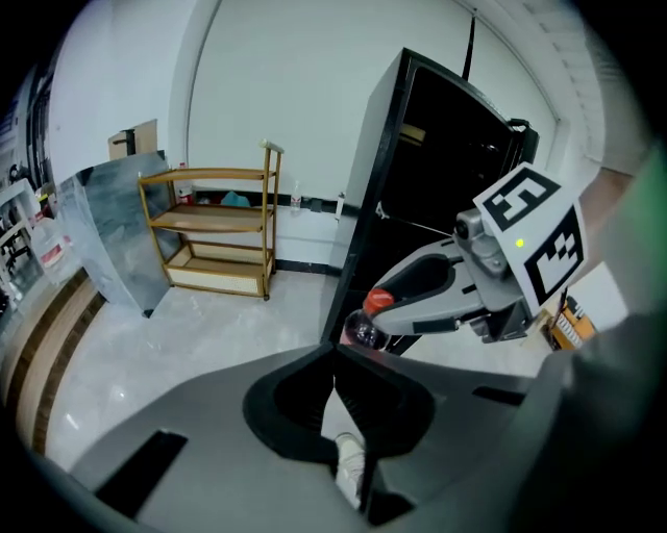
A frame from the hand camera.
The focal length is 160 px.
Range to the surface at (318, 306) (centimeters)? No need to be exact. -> roughly 97 centimetres
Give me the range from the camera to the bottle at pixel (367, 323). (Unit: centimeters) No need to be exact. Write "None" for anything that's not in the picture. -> roughly 16 centimetres
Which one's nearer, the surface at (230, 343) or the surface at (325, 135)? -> the surface at (230, 343)
